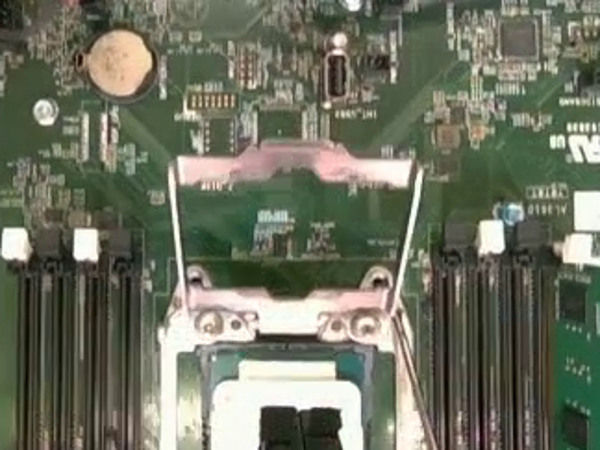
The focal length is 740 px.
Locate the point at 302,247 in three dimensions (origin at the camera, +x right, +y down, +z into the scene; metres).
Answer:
(0.001, 0.006, 0.225)

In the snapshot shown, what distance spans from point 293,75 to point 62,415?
124 mm

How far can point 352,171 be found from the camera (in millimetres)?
225

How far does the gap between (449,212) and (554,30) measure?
2.57 inches

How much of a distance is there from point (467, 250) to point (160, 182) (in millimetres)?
94

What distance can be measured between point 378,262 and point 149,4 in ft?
0.348

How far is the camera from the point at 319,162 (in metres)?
0.223

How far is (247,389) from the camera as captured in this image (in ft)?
0.714

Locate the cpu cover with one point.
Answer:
(293, 158)

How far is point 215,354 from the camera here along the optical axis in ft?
0.722

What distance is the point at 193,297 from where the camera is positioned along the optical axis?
221 millimetres

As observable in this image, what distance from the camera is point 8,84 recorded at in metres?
0.219

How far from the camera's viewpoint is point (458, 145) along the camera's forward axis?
225 millimetres

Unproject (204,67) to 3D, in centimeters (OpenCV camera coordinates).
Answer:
(-2.9, -4.8, 22.2)

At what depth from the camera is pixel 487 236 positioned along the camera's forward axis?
0.209 metres
